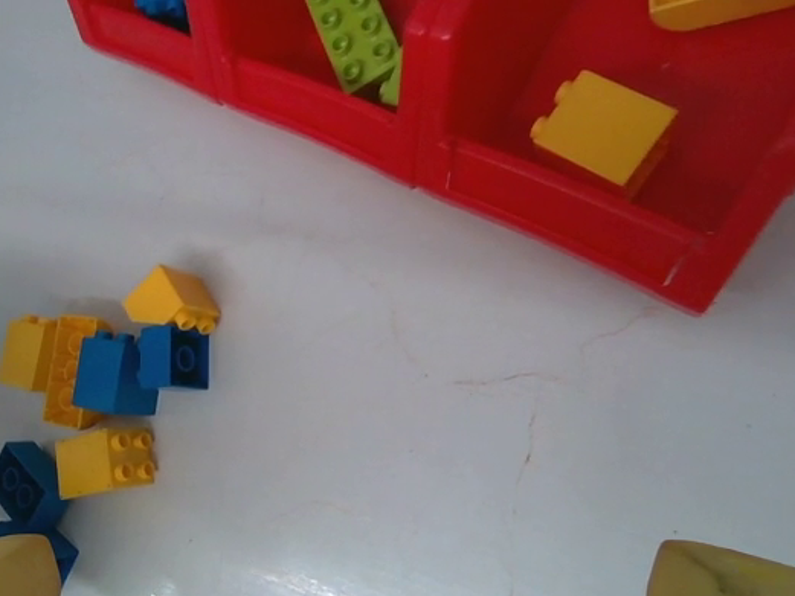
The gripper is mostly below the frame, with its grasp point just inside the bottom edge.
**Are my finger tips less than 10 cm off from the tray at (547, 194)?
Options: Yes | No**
No

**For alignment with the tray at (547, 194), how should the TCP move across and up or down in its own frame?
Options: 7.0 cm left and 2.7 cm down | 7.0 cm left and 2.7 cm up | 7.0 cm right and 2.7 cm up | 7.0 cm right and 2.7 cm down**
7.0 cm right and 2.7 cm up

